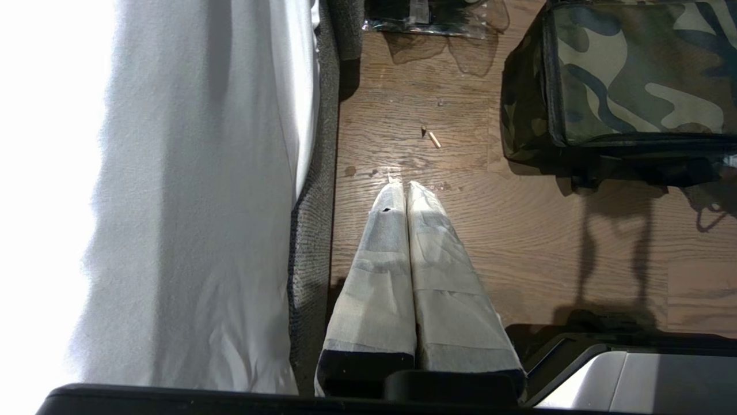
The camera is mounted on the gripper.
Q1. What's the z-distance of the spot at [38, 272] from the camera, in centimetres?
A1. It's roughly 8.8 cm from the lens.

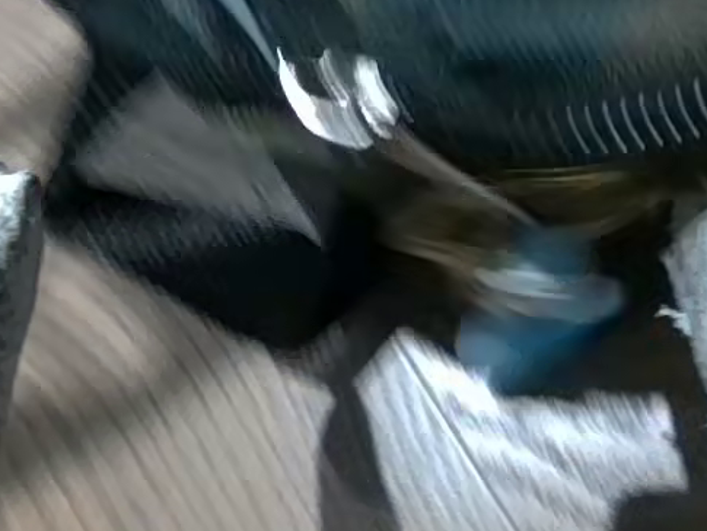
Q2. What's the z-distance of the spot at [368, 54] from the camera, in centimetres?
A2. It's roughly 11.2 cm from the lens.

